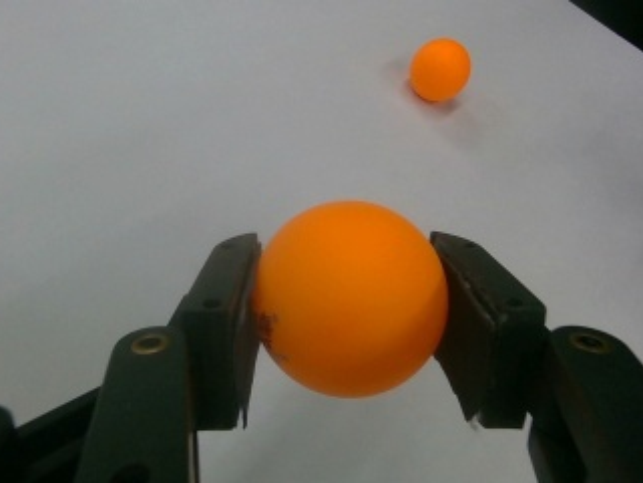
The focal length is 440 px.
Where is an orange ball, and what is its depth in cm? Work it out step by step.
Location: (441, 57)
Endpoints: (440, 39), (440, 101)
Apparent size = 101 - 39 = 62 px
True size: about 3.9 cm
Depth = focal length * true size / apparent size = 440 * 3.9 / 62 = 27.7 cm
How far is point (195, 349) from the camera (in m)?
0.07
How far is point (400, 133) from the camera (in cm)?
28.3
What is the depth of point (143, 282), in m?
0.19
